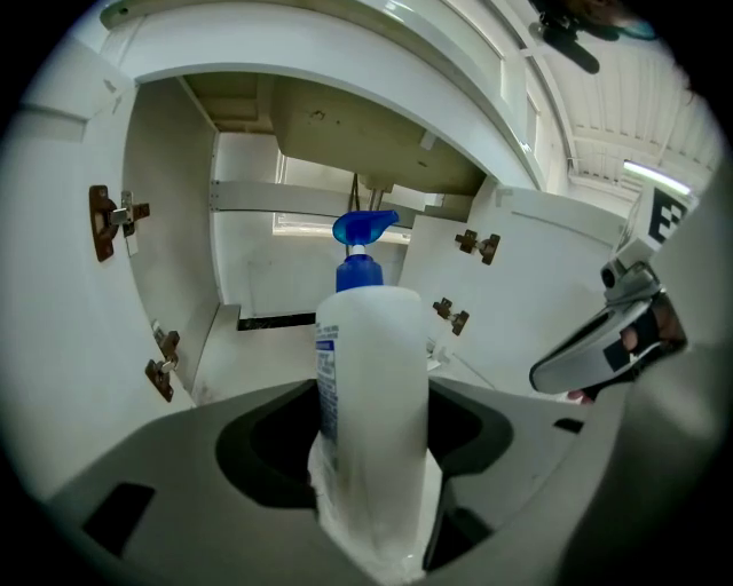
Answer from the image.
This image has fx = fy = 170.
With the spray bottle at 371,377 set to zero depth, point 505,314 sits at 22.3 cm.
With point 339,444 set to zero depth, point 432,317 sits at 40.2 cm.
With point 242,258 set to zero depth, point 278,319 sits at 15.9 cm.
Between point 273,156 and point 525,253, the one that comes first in depth is point 525,253.
The distance separating the spray bottle at 371,377 and point 273,156 is roughly 63.0 cm.
The Euclidean distance from point 525,253 to point 278,319 measures 78.6 cm.
A string stretched from point 505,314 to point 242,258 would measure 73.7 cm.
